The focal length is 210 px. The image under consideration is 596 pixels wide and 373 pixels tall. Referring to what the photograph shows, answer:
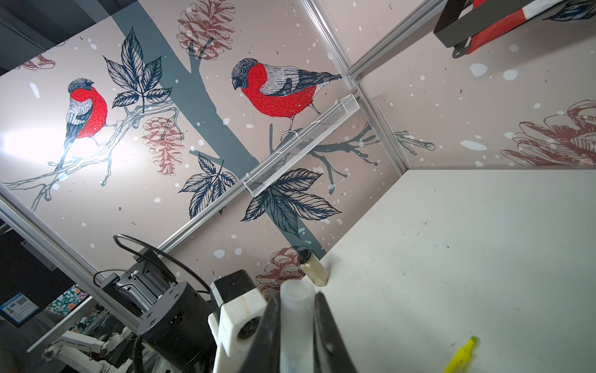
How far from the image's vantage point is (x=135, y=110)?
0.615m

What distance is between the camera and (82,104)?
0.577 meters

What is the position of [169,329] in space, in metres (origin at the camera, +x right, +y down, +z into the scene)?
(-0.123, 0.132, 0.202)

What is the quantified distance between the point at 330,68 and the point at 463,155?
521mm

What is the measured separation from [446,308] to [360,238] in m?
0.320

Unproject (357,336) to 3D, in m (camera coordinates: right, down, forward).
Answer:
(0.126, 0.301, 0.440)

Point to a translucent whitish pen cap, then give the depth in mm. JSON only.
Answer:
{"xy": [296, 310], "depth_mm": 83}

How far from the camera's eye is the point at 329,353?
62 millimetres

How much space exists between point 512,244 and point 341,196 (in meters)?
0.493

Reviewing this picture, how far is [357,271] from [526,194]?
1.327ft

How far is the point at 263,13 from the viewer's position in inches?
27.68

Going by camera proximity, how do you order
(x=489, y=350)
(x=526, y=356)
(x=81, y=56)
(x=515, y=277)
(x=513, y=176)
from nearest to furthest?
(x=526, y=356)
(x=489, y=350)
(x=515, y=277)
(x=513, y=176)
(x=81, y=56)

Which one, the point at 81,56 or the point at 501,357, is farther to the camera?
the point at 81,56

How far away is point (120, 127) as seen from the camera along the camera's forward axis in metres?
0.606

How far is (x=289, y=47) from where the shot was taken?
2.407ft

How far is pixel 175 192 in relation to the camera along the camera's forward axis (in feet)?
2.157

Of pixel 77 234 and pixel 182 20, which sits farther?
pixel 182 20

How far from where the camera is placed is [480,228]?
17.70 inches

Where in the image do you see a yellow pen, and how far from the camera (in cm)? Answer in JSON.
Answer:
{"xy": [461, 355], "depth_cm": 30.6}
